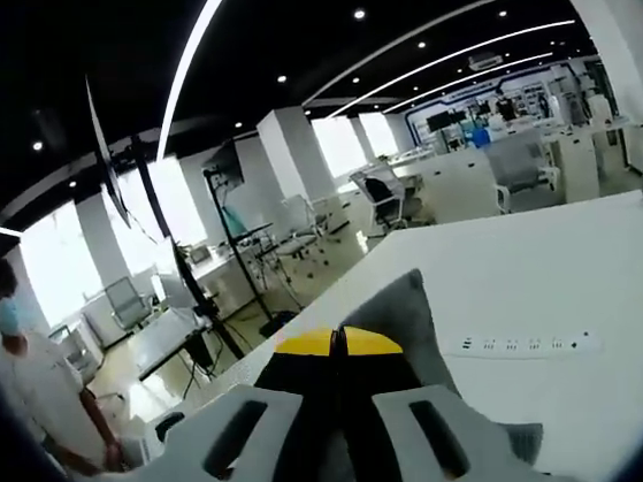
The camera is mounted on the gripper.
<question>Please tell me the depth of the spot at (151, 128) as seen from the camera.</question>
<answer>277.6 centimetres</answer>
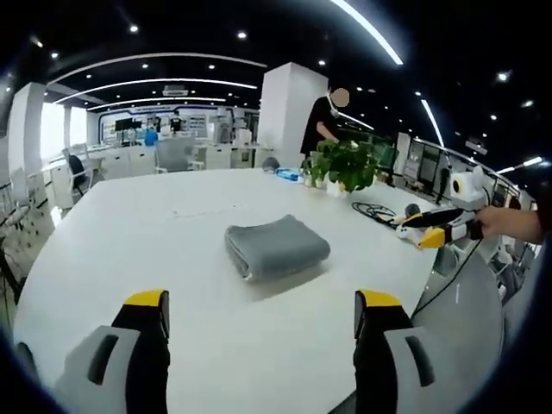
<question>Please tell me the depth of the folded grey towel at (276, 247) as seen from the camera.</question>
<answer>33.9 centimetres</answer>
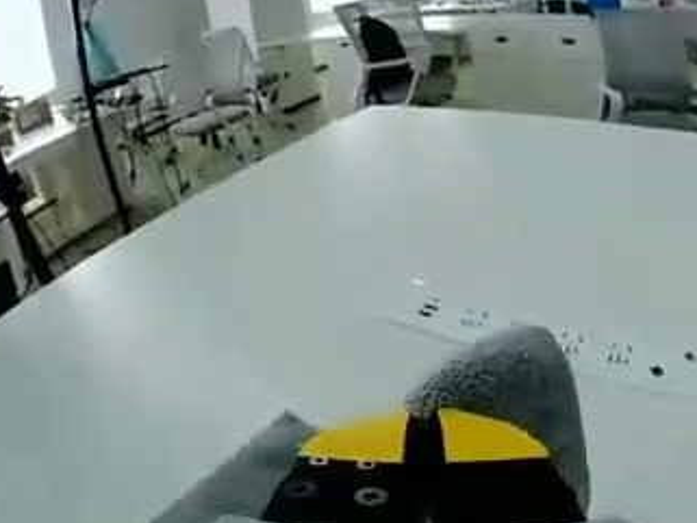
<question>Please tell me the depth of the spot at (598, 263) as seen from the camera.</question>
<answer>40.0 centimetres</answer>
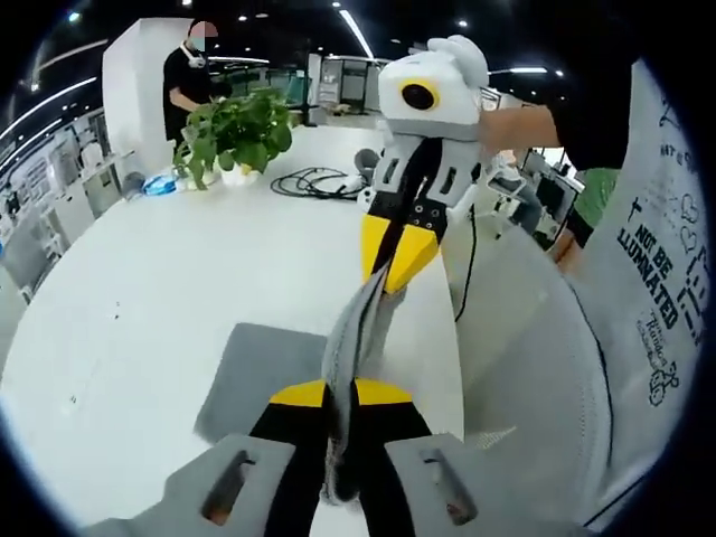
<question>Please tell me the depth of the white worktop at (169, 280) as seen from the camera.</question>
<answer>35.5 centimetres</answer>
